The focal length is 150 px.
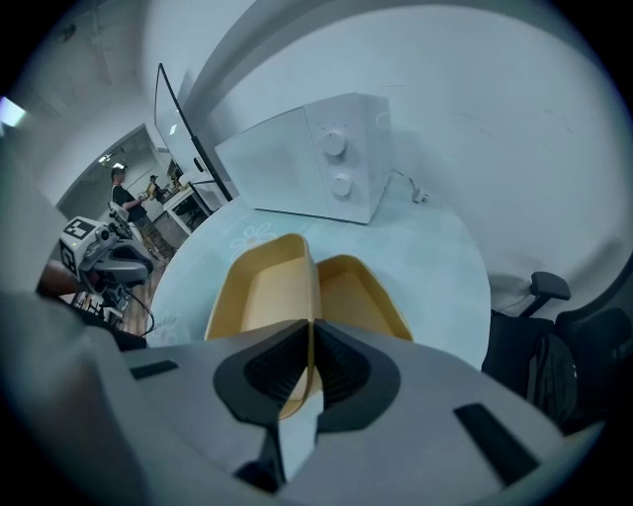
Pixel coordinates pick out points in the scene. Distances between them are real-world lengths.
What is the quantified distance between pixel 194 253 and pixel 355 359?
613mm

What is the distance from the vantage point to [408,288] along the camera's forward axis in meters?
0.21

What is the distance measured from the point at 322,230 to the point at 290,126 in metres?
0.23

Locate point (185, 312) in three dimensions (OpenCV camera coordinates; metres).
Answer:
(-0.334, 0.161, 0.292)

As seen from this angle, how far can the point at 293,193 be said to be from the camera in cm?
35.7

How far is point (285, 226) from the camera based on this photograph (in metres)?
0.41

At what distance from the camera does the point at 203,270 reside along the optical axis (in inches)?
15.02

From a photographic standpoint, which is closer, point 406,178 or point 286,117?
point 286,117

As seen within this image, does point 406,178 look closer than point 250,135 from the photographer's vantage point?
No

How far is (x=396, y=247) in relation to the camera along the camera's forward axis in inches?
10.76

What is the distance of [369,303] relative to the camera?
0.685ft

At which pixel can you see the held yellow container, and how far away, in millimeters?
(255, 292), 179 millimeters

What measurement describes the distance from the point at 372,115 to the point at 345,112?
0.209 feet

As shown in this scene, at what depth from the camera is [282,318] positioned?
15.3 centimetres

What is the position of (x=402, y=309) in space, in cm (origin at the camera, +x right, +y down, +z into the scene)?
(12.8, 9.0, 19.8)

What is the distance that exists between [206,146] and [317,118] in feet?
5.75

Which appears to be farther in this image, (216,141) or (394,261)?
(216,141)

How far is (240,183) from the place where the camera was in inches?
17.13
